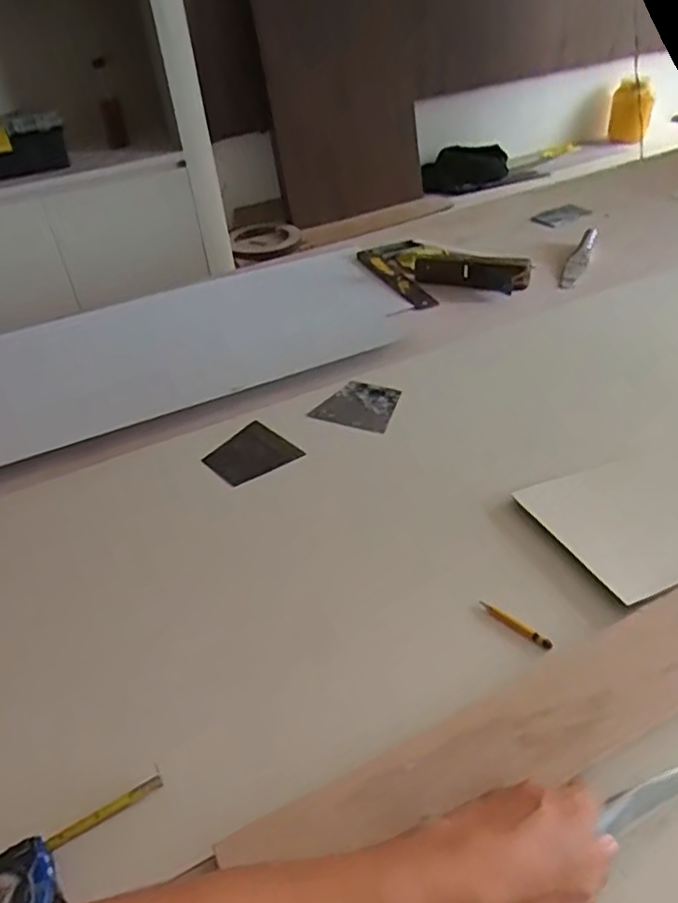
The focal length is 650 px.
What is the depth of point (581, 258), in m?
1.139
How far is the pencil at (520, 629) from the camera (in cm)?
57.9
